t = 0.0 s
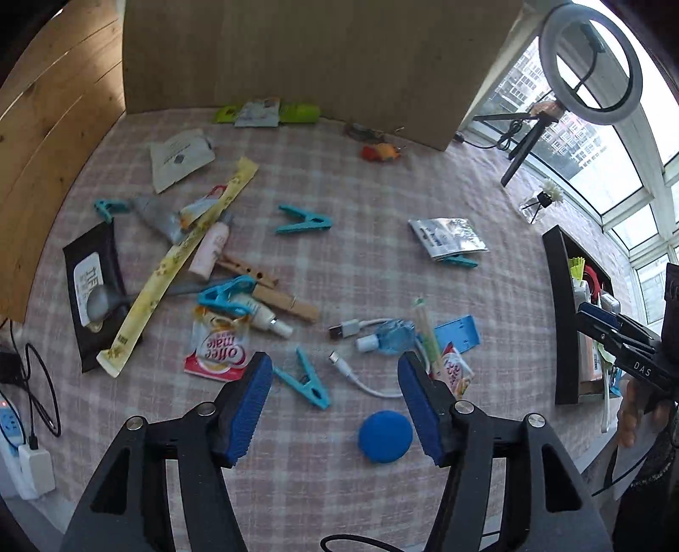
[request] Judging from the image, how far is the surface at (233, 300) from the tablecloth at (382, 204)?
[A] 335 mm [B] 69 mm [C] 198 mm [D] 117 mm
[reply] [C]
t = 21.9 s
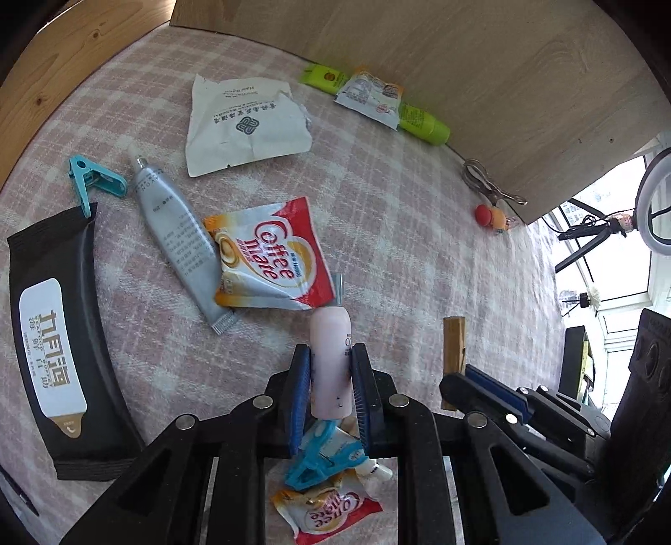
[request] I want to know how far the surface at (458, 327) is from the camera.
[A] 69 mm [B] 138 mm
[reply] [B]
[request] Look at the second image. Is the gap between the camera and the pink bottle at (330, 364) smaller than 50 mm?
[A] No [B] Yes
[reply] [A]
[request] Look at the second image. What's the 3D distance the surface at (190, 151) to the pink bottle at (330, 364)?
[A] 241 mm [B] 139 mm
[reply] [B]
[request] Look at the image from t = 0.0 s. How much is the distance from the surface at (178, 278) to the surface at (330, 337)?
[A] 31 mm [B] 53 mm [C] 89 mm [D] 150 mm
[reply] [D]
